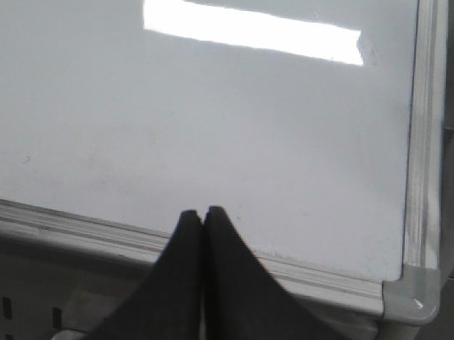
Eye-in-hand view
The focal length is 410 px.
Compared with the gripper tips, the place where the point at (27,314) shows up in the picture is lower.
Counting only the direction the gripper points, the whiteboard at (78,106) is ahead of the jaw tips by 0.145 m.
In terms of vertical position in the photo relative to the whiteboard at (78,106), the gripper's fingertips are further down.
